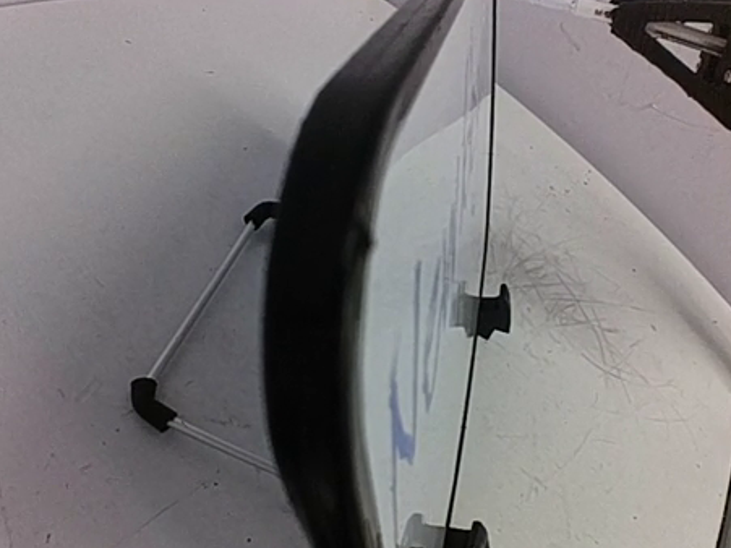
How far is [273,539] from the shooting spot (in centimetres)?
20.9

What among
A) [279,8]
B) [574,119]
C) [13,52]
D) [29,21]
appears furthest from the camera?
[574,119]

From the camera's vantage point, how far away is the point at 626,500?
305 millimetres

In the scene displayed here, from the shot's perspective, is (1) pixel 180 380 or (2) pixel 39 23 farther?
(2) pixel 39 23

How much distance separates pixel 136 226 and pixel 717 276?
27.26 inches

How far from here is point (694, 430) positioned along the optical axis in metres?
0.39

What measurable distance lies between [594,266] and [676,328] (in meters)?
0.11

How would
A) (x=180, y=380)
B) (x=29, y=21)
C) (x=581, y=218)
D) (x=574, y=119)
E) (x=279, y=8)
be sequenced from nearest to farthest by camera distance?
1. (x=180, y=380)
2. (x=29, y=21)
3. (x=581, y=218)
4. (x=279, y=8)
5. (x=574, y=119)

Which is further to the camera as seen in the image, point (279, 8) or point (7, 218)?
point (279, 8)

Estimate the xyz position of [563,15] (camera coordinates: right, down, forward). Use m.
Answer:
(0.265, -0.357, 0.667)

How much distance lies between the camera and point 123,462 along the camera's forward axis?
20.3 centimetres

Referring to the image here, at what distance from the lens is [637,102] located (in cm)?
64.4

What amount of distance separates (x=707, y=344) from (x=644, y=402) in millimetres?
188

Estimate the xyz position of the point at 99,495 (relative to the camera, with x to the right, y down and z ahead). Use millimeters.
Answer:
(-106, 86, 189)

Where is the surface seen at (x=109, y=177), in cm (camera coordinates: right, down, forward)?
(-15.3, -5.9, 30.3)

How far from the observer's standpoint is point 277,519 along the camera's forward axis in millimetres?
216

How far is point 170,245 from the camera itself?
291 millimetres

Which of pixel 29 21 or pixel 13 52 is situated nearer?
pixel 13 52

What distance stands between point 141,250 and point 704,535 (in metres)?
0.41

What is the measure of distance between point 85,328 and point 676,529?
38.0cm

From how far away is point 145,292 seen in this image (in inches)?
10.38

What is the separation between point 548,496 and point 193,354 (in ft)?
0.68

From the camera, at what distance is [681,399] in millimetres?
409
